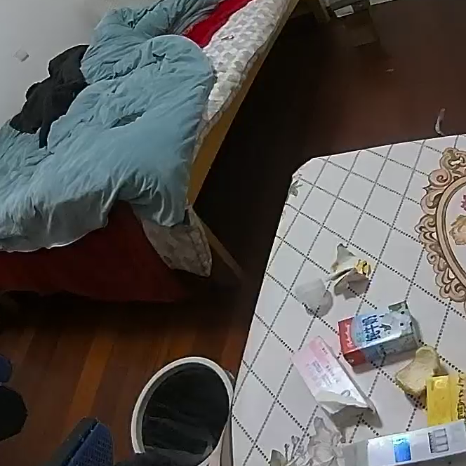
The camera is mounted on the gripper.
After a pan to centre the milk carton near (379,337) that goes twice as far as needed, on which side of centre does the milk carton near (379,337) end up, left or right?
Left

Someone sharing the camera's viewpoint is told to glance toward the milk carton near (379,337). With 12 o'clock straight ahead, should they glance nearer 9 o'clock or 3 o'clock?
3 o'clock

